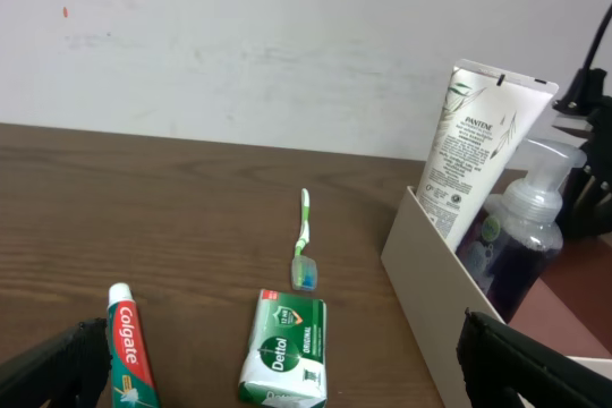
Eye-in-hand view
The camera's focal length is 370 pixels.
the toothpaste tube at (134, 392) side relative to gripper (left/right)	left
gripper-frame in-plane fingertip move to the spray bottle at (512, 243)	20.0 centimetres to the right, 9.4 centimetres down
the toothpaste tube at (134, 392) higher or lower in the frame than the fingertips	lower
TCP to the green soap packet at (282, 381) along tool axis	9.2 centimetres
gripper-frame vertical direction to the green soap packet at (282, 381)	down
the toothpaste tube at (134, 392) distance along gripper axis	8.2 centimetres
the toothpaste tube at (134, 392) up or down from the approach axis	down
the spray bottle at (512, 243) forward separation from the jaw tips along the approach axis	19.4 centimetres
